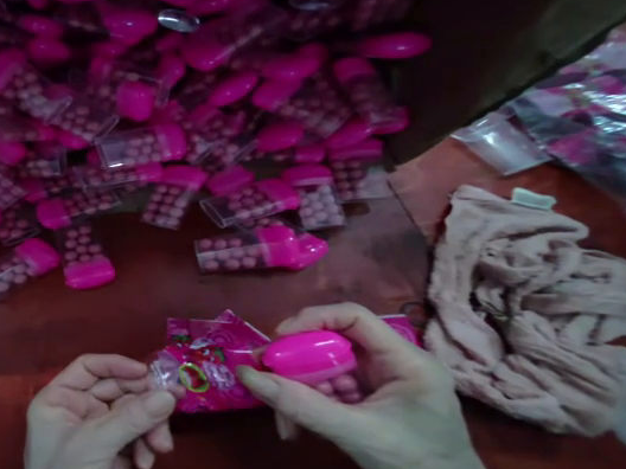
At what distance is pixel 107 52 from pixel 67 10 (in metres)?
0.050

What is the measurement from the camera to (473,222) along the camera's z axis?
0.373 m

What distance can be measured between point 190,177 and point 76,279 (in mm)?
141

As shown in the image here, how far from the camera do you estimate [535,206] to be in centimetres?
38.1

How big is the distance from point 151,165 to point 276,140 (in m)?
0.098

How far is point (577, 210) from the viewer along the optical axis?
1.364ft

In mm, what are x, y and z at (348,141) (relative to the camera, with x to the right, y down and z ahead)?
(25, -97, 342)

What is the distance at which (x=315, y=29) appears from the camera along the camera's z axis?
0.300 metres

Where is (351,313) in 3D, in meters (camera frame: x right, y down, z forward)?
(0.015, 0.049, 0.208)

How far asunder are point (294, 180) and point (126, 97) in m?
0.159

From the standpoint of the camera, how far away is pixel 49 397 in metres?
0.173

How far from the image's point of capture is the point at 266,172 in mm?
328

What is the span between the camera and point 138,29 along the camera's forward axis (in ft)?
0.791

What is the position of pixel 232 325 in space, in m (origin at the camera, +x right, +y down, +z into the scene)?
(-0.052, 0.088, 0.281)

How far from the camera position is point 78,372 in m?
0.189

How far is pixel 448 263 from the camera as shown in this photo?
13.65 inches

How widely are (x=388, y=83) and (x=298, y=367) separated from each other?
0.268 metres
